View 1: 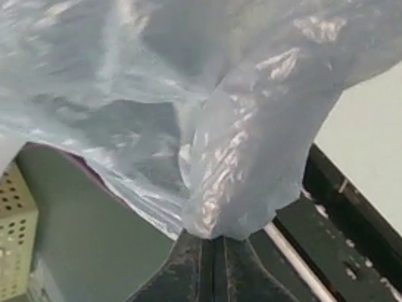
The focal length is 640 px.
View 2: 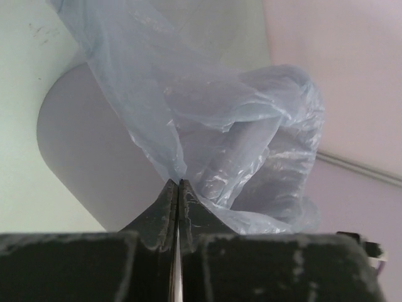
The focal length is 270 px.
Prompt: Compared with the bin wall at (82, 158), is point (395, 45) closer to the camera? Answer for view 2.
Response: No

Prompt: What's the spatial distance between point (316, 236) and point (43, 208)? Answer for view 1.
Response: About 52.1 cm

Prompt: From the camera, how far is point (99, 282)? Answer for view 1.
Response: About 76.3 cm

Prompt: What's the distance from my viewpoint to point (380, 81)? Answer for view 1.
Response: About 37.7 cm

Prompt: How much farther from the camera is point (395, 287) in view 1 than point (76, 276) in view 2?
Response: 36.8 cm

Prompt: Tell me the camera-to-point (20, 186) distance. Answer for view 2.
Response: About 33.1 cm

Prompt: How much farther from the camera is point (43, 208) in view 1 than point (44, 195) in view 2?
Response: 50.9 cm

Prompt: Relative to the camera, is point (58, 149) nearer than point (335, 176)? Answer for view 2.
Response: Yes

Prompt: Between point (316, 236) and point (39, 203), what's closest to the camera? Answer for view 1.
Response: Point (316, 236)

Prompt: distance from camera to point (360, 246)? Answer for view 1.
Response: About 41.5 cm

